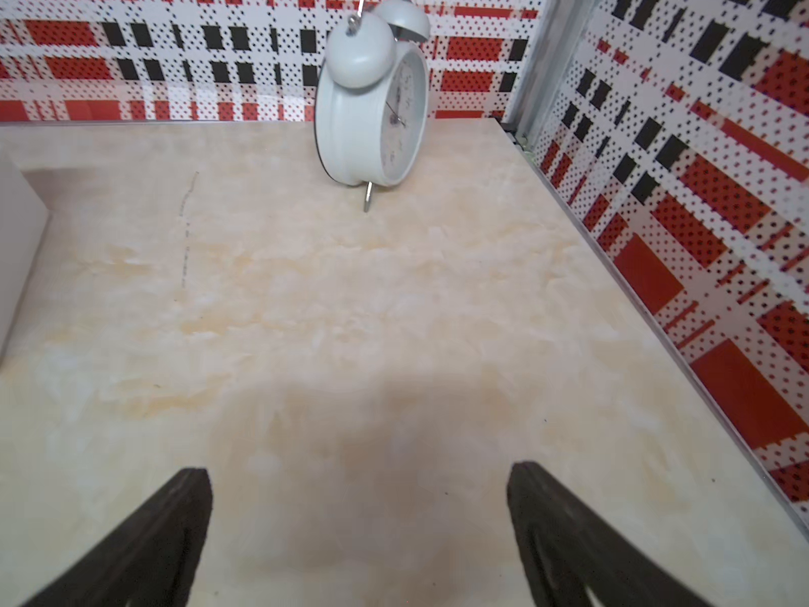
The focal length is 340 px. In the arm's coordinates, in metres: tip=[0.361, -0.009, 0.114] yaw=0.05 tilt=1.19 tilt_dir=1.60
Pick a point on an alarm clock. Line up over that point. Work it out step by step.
Alarm clock: pixel (373, 79)
Going straight down, the gripper lands at: (348, 550)
Gap right in the picture ≈ 0.011 m
Gap up in the picture ≈ 0.234 m
Picture right, in the arm's axes = (cos(yaw), sin(yaw)) = (cos(0.05), sin(0.05)) = (0.999, 0.050)
Picture up, in the arm's axes = (-sin(yaw), cos(yaw)) = (-0.050, 0.999)
Move = gap right × picture right + gap up × picture up = 0.011 × (0.999, 0.050) + 0.234 × (-0.050, 0.999) = (-0.001, 0.234) m
Target = tip + move = (0.361, -0.009) + (-0.001, 0.234) = (0.360, 0.225) m
Distance to move = √((-0.001)² + 0.234²) = 0.234 m
Lined up already (within 0.02 m)? 0.234 ≥ 0.02, so no
